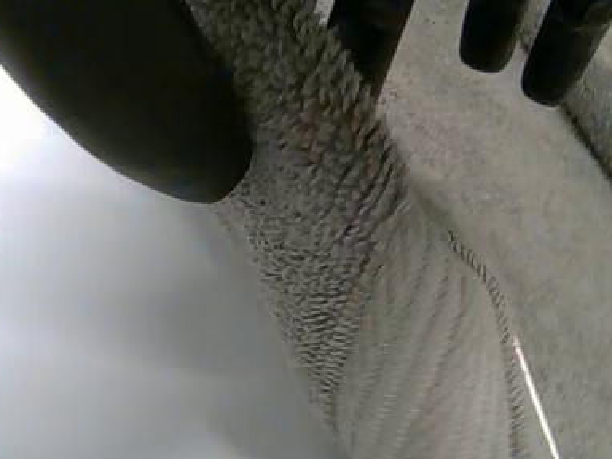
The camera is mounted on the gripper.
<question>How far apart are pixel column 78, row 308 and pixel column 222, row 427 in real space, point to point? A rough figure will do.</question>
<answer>I get 58 millimeters.</answer>
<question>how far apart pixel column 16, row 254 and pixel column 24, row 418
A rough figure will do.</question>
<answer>It's about 51 millimeters.</answer>
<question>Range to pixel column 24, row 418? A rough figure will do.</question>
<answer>Pixel column 24, row 418 sits about 178 millimeters away.</answer>
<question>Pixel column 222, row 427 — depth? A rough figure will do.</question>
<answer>193 millimeters from the camera.</answer>
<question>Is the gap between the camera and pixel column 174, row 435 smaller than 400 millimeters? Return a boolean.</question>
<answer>True</answer>
